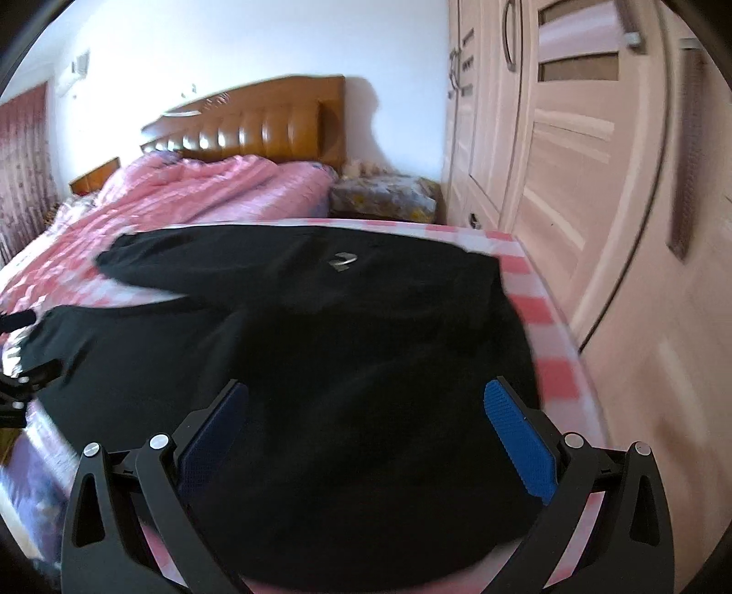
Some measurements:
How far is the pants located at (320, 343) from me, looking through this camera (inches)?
10.1 inches.
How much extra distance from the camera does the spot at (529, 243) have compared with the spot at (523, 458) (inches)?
13.7 inches.
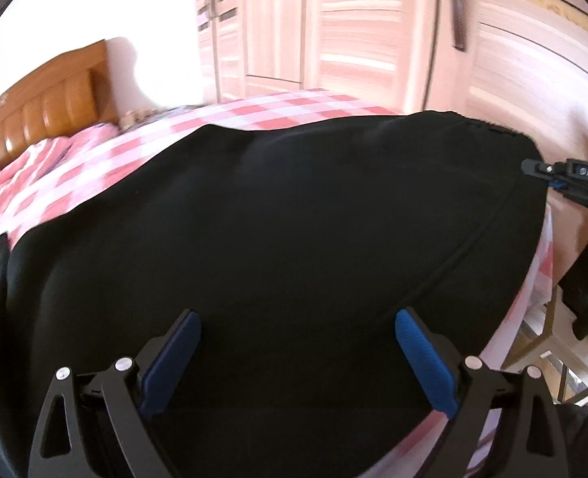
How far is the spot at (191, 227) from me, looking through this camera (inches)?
5.8 inches.
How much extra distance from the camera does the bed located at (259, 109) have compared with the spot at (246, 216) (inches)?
10.3 inches.
